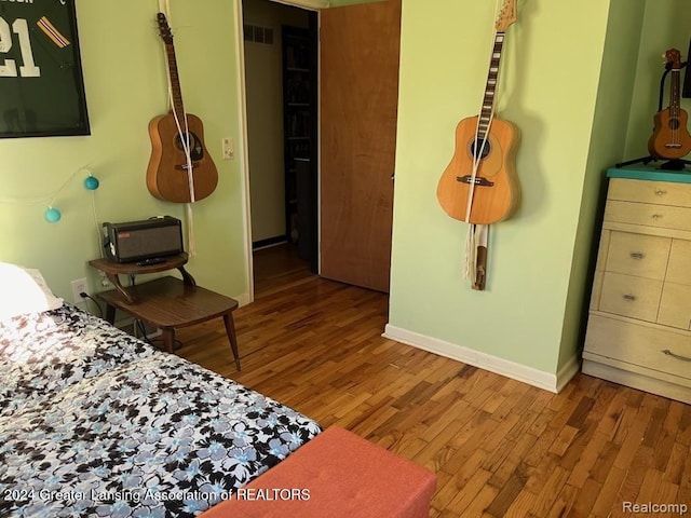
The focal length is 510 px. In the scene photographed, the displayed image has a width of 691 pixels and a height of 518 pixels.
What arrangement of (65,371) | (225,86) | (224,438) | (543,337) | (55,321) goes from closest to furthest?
(224,438)
(65,371)
(55,321)
(543,337)
(225,86)

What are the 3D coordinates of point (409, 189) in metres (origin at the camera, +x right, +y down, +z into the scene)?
(0.35, -0.38, 2.79)

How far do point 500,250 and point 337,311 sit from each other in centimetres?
130

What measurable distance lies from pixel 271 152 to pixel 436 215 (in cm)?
258

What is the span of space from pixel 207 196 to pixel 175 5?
103cm

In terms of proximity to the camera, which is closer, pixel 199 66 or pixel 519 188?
pixel 519 188

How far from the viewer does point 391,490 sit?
121cm

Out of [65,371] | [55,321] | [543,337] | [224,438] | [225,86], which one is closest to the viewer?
[224,438]

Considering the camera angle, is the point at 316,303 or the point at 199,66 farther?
the point at 316,303

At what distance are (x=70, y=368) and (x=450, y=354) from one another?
6.10 ft

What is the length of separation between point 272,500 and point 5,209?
74.8 inches

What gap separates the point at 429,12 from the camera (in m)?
2.52

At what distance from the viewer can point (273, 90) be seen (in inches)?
187

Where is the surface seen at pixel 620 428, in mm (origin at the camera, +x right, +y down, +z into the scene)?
(1178, 729, 2207)

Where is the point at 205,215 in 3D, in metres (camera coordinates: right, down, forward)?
(-0.85, -0.26, 3.12)

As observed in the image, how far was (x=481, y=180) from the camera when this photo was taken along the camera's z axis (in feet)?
7.84

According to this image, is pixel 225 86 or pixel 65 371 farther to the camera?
pixel 225 86

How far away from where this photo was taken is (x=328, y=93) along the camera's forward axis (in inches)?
146

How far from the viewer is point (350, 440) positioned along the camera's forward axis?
4.49ft

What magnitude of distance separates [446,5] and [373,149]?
4.06 feet

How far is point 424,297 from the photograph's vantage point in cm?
287

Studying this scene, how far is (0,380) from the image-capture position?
1657 millimetres

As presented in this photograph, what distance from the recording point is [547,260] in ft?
7.89
